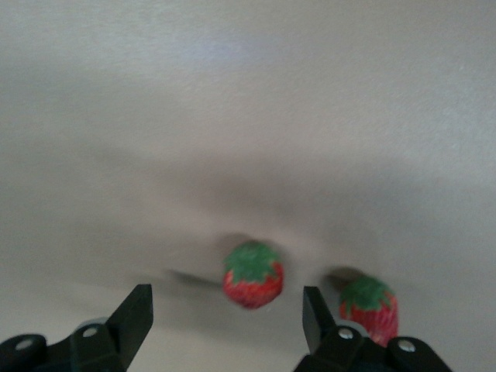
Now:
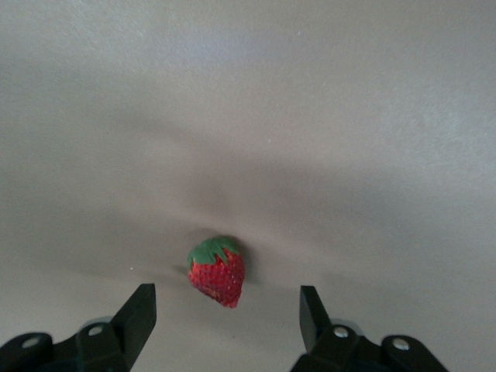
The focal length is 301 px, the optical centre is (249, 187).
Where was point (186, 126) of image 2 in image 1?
[337, 167]
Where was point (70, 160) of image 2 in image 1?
[213, 206]
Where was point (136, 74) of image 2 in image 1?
[289, 116]
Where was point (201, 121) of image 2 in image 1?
[353, 160]
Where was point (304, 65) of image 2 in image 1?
[466, 99]
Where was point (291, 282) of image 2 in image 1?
[432, 318]
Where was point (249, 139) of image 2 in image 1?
[402, 176]
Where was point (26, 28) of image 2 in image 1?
[179, 75]
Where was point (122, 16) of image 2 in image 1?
[279, 58]
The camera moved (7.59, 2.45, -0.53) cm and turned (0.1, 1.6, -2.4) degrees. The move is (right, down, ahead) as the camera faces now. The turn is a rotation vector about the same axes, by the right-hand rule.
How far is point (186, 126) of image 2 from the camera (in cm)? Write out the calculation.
Same point in image 1: (337, 167)
Lens distortion: small
With the camera's turn undone = (337, 167) rotated by (-0.1, -1.6, 2.4) degrees = (329, 171)
Shift in x = 329 - 186 = 143 px
Pixels from centre = 329 - 249 = 80 px
Depth = (focal length * move right - pixels from centre * move ahead) / shift = (301 * 7.59 - 80 * (-0.53)) / 143 = (2284.59 - (-42.4)) / 143 = 2326.99 / 143 = 16.3 cm
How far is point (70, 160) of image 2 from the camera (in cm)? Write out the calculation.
Same point in image 1: (213, 206)
Lens distortion: small
With the camera's turn undone = (213, 206) rotated by (-0.1, -1.6, 2.4) degrees = (204, 205)
Shift in x = 204 - 70 = 134 px
Pixels from centre = 204 - 249 = -45 px
Depth = (focal length * move right - pixels from centre * move ahead) / shift = (301 * 7.59 - (-45) * (-0.53)) / 134 = (2284.59 - 23.85) / 134 = 2260.74 / 134 = 16.9 cm
